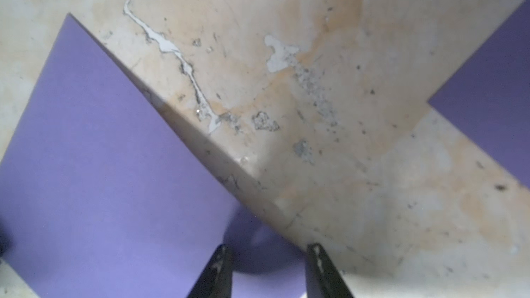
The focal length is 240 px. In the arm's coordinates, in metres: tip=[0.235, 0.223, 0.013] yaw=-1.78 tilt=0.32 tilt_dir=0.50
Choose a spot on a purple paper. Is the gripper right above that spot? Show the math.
Purple paper: pixel (111, 216)
Going straight down, the gripper lands at: (265, 247)
Offset right in the image ≈ -0.076 m
Offset up in the image ≈ 0.003 m
Image right, in the arm's axes = (cos(yaw), sin(yaw)) = (cos(-1.78), sin(-1.78)) = (-0.208, -0.978)
Image up, in the arm's axes = (-sin(yaw), cos(yaw)) = (0.978, -0.208)
Move = offset right × image right + offset up × image up = -0.076 × (-0.208, -0.978) + 0.003 × (0.978, -0.208) = (0.019, 0.074) m
Goal = tip + move = (0.235, 0.223) + (0.019, 0.074) = (0.254, 0.297) m
Length of the move = √(0.019² + 0.074²) = 0.076 m
Lined up (within 0.02 m)? 0.076 ≥ 0.02, so no
